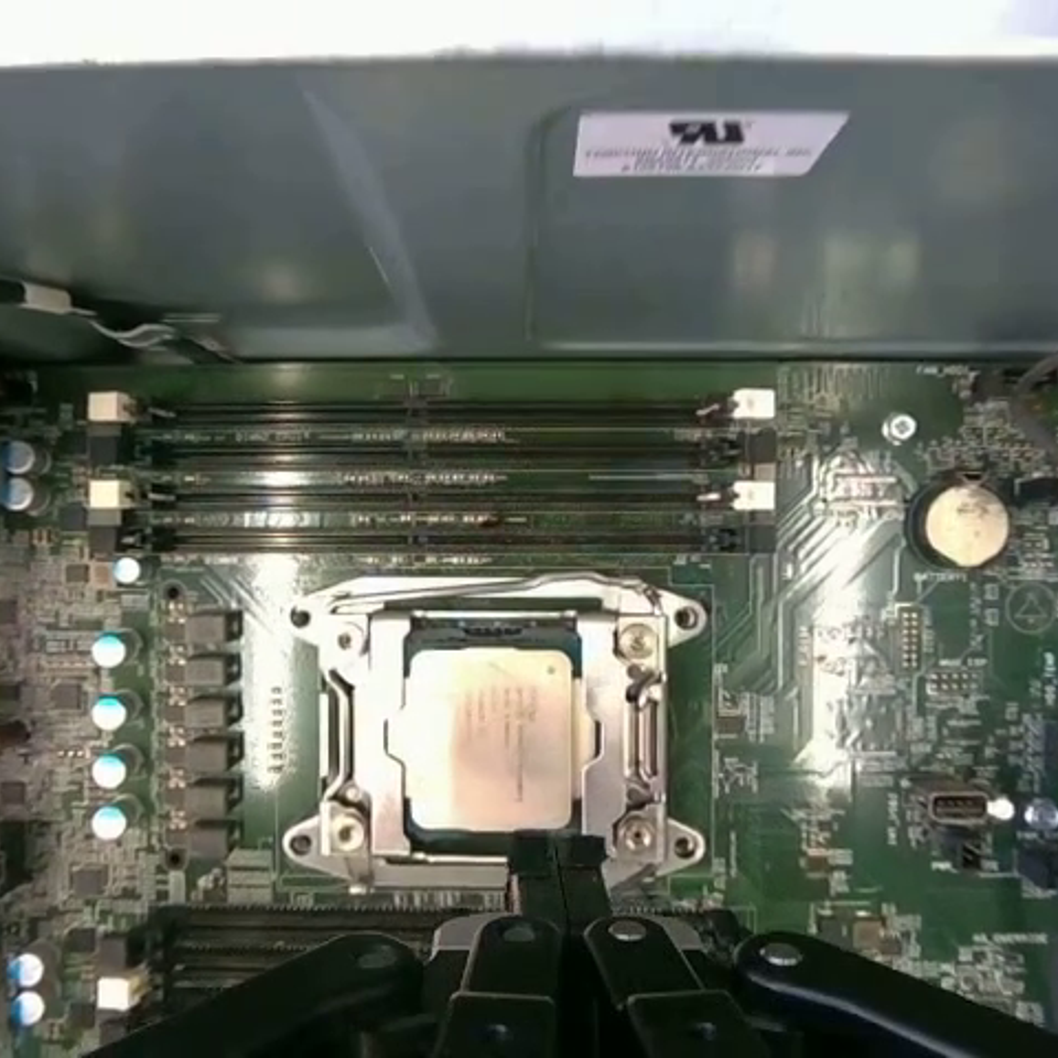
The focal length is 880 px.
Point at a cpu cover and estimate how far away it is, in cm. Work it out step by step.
Pixel: (355, 752)
Edge pixels: (325, 733), (667, 728)
Apparent size = √((667 − 325)² + (733 − 728)²) = 342 px
Real size ≈ 8.2 cm
Distance from the camera = focal length × real size ÷ apparent size = 880 × 8.2 ÷ 342 = 21.1 cm
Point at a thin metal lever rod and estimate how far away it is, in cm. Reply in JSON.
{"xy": [486, 591], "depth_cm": 21.1}
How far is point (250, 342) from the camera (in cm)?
20.9
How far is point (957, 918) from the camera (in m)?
0.213
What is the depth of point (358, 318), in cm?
18.6
